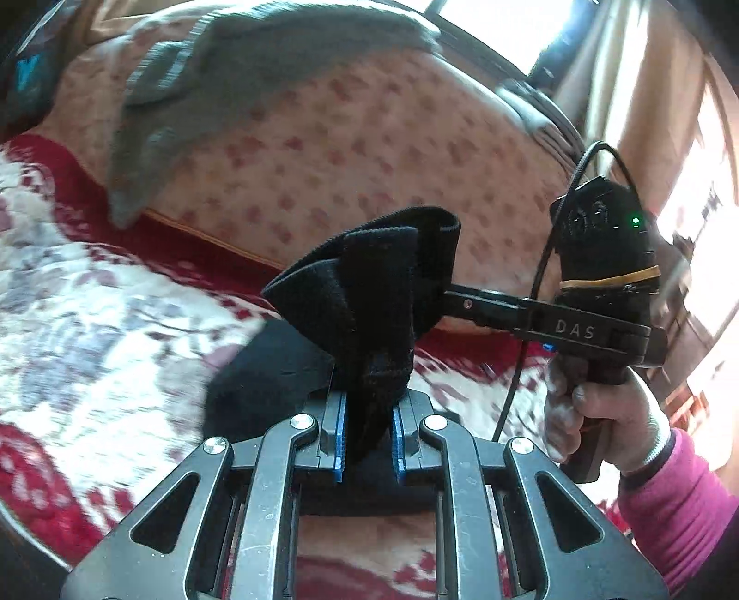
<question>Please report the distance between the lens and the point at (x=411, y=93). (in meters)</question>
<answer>Approx. 0.439 m</answer>
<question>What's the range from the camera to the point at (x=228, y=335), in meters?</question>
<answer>Approx. 0.314 m</answer>
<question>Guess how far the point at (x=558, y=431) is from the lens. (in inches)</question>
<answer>Approx. 5.6 in</answer>
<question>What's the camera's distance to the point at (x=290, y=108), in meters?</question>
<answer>Approx. 0.407 m</answer>
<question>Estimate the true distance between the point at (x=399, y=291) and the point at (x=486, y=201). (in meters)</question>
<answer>Approx. 0.572 m</answer>
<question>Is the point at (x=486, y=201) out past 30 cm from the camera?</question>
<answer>Yep</answer>
